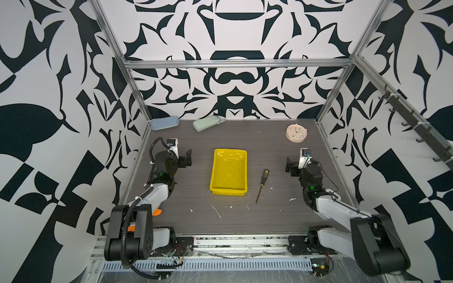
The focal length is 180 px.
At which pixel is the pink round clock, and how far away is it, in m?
(296, 133), 1.129 m
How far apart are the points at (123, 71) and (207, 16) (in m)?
0.532
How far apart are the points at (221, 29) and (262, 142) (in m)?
0.668
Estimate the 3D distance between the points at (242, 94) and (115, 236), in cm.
93.5
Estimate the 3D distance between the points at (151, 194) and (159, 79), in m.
0.735
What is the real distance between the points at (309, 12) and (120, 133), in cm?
108.5
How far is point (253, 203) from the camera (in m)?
0.876
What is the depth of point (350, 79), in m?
0.977
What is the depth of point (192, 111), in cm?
122.6
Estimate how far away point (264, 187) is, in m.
0.932
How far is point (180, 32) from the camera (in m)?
0.850
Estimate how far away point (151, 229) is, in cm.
47.2
